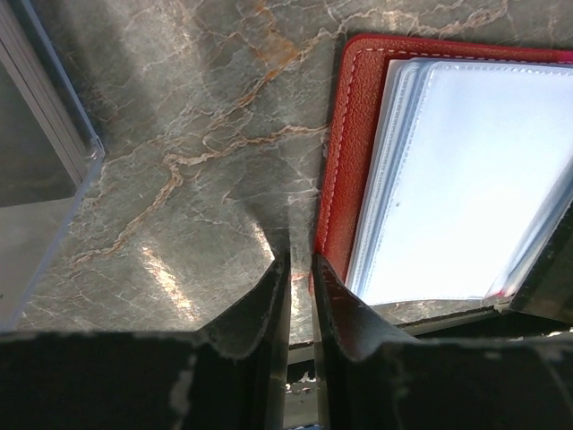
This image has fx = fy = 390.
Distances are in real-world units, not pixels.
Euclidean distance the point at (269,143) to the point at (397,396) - 94 millimeters
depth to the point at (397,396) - 33 millimeters
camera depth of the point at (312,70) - 105 millimeters
